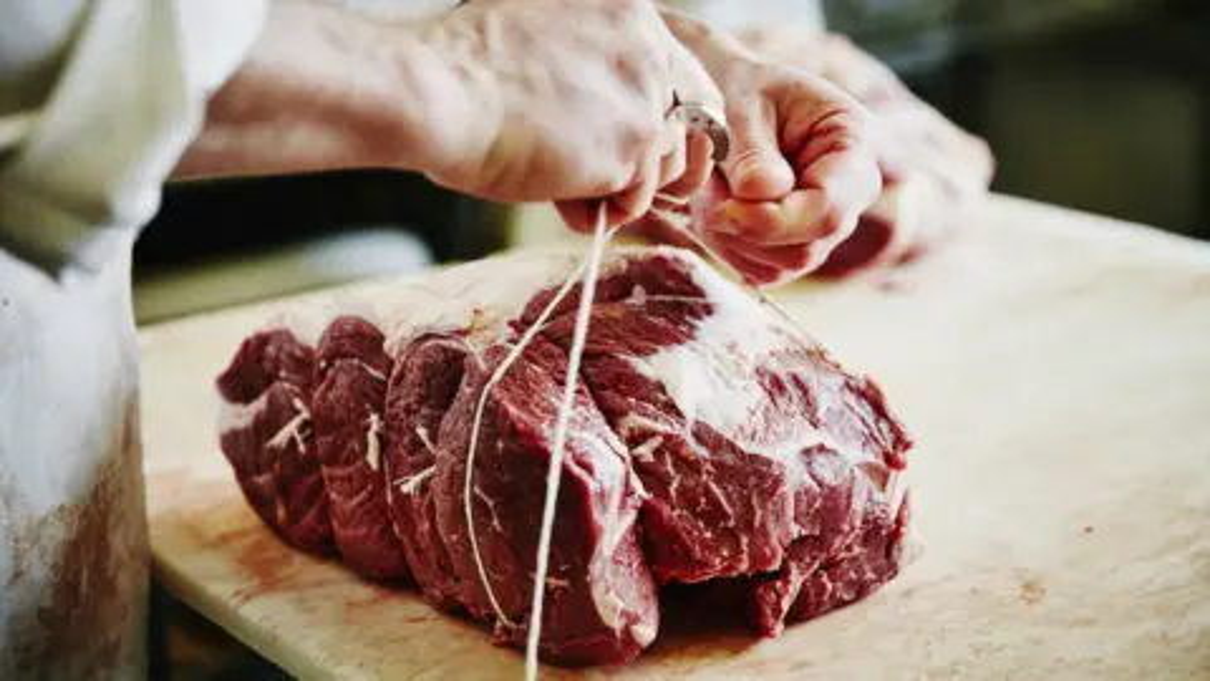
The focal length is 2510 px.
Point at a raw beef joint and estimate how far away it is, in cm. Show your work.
Position in the image: (633, 465)
Edge pixels: (230, 409), (901, 485)
Apparent size = sqrt((901 - 230)**2 + (485 - 409)**2) = 675 px
Physical size ~ 30.0 cm
Distance = focal length * physical size / apparent size = 2510 * 30.0 / 675 = 111.6 cm
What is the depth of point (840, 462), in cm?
112.3
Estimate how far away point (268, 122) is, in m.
0.950
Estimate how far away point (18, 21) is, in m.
0.892
